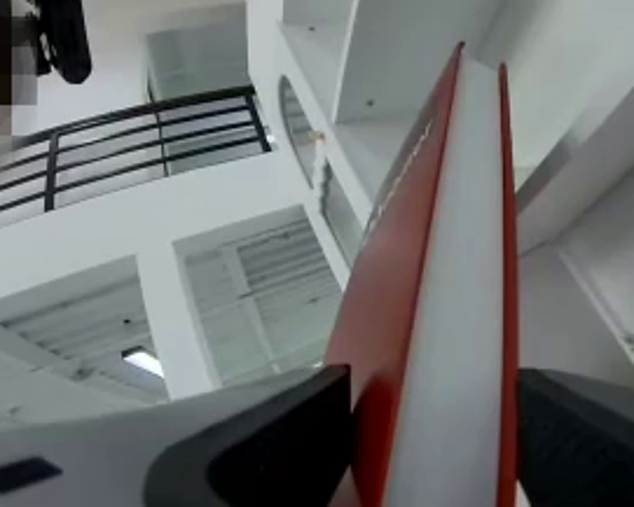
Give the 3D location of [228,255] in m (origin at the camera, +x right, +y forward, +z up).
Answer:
(-0.597, 2.499, -0.021)

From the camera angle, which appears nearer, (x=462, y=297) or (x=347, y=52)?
(x=462, y=297)

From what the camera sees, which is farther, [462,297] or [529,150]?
[529,150]

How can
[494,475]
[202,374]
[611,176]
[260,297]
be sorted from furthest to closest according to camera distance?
[260,297]
[202,374]
[611,176]
[494,475]

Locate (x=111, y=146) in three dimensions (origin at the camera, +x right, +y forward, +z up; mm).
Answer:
(-1637, 2687, 756)

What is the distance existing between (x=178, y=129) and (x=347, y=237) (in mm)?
2529

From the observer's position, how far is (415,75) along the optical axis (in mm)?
479

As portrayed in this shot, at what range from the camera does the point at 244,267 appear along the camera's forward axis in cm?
273.8

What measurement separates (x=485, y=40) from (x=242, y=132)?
8.080 ft

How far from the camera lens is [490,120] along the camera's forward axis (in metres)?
0.116

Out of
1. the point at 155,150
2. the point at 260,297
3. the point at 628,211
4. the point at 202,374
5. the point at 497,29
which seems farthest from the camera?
the point at 260,297

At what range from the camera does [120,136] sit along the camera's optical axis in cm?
261.3

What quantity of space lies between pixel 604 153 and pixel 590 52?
221 mm

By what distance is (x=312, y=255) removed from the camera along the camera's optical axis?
3.010 meters

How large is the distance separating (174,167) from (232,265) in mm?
880

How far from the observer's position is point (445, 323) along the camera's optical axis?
0.096 metres

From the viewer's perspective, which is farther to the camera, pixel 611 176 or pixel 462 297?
pixel 611 176

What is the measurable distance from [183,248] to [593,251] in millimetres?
2025

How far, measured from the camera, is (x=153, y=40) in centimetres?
313.4

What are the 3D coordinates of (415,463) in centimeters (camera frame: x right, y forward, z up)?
(2.1, 8.2, -5.3)

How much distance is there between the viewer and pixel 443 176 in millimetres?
109

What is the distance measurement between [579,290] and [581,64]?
0.323 metres

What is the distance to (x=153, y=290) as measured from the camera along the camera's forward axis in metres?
1.855
